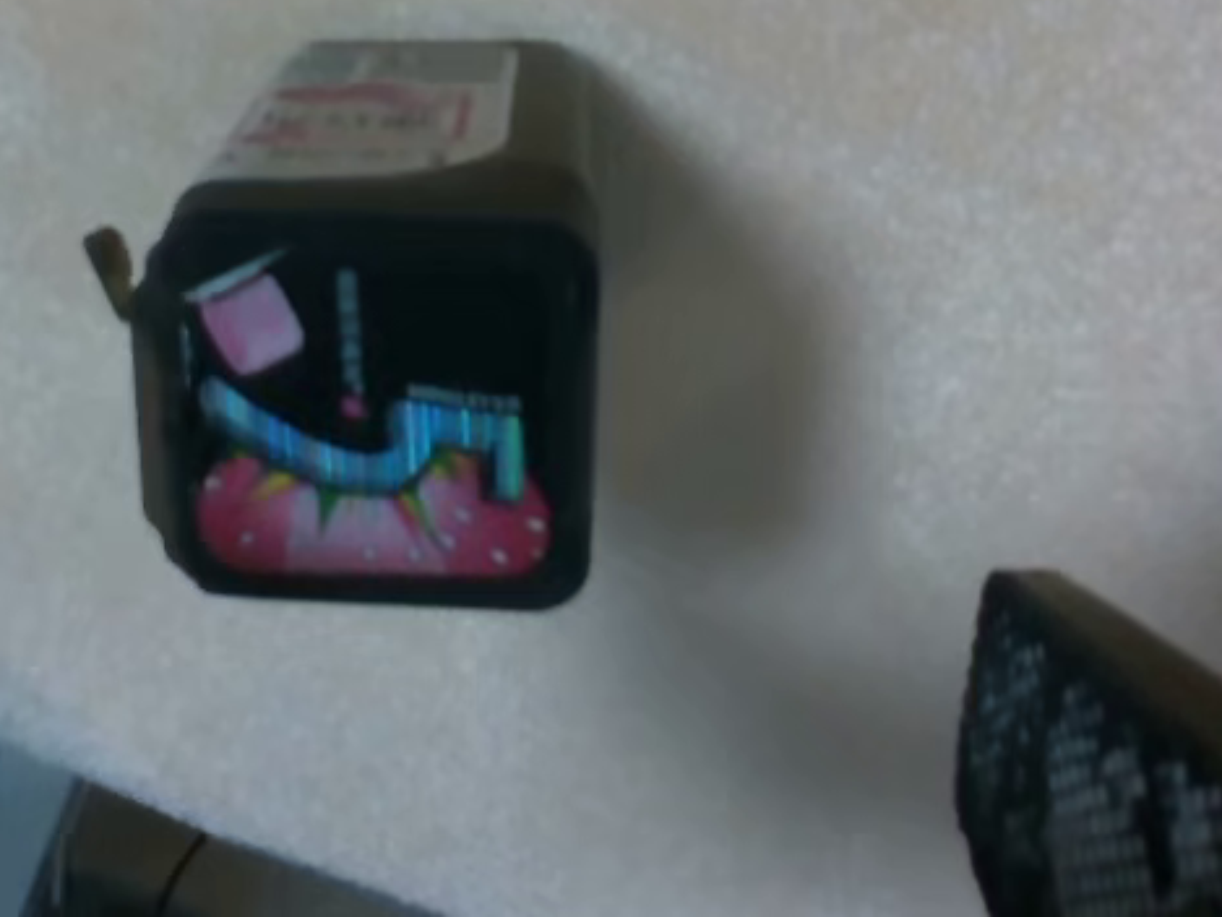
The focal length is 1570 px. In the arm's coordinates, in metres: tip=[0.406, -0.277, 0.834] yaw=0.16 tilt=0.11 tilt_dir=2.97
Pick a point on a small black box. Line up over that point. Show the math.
Small black box: at (366, 425)
Going straight down, the gripper lands at: (470, 512)
Error right in the image ≈ -0.011 m
Error up in the image ≈ 0.009 m
Image right, in the arm's axes = (cos(yaw), sin(yaw)) = (cos(0.16), sin(0.16)) = (0.987, 0.159)
Image up, in the arm's axes = (-sin(yaw), cos(yaw)) = (-0.159, 0.987)
Move = error right · image right + error up · image up = -0.011 · (0.987, 0.159) + 0.009 · (-0.159, 0.987) = (-0.012, 0.007) m
New position = tip + move = (0.406, -0.277) + (-0.012, 0.007) = (0.394, -0.270) m
Length of the move = √((-0.012)² + 0.007²) = 0.014 m
Lined up already (within 0.02 m)? 0.014 < 0.02, so yes
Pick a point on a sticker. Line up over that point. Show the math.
Sticker: at (355, 110)
Going straight down, the gripper lands at: (470, 512)
Error right in the image ≈ -0.015 m
Error up in the image ≈ 0.030 m
Image right, in the arm's axes = (cos(yaw), sin(yaw)) = (cos(0.16), sin(0.16)) = (0.987, 0.159)
Image up, in the arm's axes = (-sin(yaw), cos(yaw)) = (-0.159, 0.987)
Move = error right · image right + error up · image up = -0.015 · (0.987, 0.159) + 0.030 · (-0.159, 0.987) = (-0.020, 0.027) m
New position = tip + move = (0.406, -0.277) + (-0.020, 0.027) = (0.386, -0.250) m
Length of the move = √((-0.020)² + 0.027²) = 0.034 m
Lined up already (within 0.02 m)? 0.034 ≥ 0.02, so no
